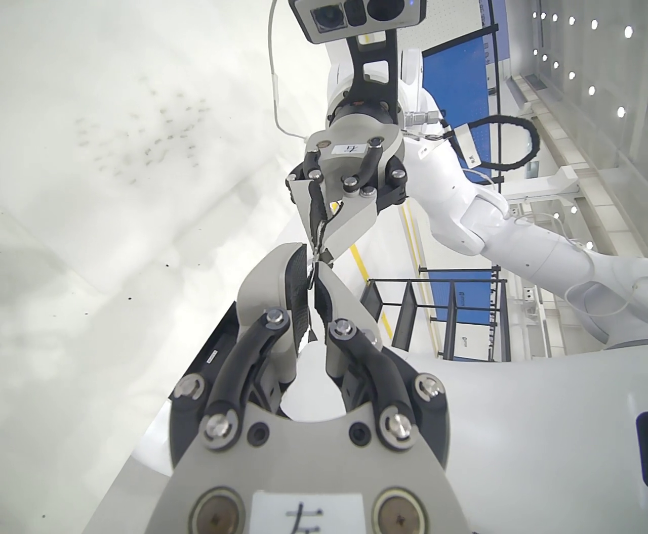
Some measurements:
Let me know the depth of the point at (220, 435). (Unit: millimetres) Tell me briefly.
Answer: 58 mm or so.
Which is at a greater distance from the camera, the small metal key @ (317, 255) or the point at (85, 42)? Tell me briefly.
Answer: The more distant is the point at (85, 42).
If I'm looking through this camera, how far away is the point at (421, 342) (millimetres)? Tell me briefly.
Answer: 4039 mm.
